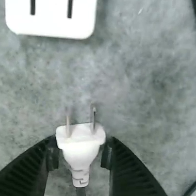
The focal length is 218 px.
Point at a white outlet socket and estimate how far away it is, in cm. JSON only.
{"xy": [51, 13], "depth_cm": 7.3}
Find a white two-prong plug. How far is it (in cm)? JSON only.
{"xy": [80, 139], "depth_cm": 10.8}
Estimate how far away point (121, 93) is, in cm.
11.1
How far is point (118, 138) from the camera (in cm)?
12.3
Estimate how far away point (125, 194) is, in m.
0.085
